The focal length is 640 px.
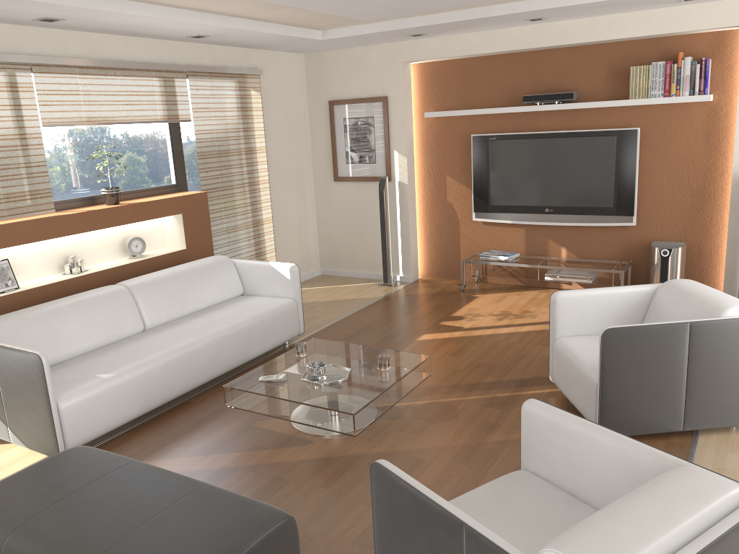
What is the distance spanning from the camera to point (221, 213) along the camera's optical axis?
615 cm

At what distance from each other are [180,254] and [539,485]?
4099 millimetres

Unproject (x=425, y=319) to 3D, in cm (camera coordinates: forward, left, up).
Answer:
(569, -50, -38)

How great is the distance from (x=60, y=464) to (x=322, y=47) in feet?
16.4

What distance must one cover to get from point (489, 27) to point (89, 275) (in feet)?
13.3

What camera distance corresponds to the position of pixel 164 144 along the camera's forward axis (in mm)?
5832

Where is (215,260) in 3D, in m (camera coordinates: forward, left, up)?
(5.30, 1.28, 0.13)

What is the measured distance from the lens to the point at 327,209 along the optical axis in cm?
741

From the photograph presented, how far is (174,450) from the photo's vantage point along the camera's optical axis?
3601 mm

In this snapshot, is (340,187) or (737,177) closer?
(737,177)

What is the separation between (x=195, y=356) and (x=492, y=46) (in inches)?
156

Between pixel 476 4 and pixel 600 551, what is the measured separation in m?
4.03

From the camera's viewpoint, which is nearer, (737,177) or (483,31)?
(737,177)

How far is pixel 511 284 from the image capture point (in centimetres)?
671

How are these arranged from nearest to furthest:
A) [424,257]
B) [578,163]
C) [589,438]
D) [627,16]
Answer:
[589,438], [627,16], [578,163], [424,257]

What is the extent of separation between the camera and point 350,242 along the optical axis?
7349mm

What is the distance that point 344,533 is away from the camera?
279cm

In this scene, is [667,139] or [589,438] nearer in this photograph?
[589,438]

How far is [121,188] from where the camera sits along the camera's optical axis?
547 cm

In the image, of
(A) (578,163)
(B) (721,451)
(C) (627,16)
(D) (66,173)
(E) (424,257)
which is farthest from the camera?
(E) (424,257)

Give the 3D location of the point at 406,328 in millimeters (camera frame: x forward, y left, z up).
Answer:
(5485, -319, -442)

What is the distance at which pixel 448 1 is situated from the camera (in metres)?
4.41

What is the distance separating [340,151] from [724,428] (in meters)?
4.82
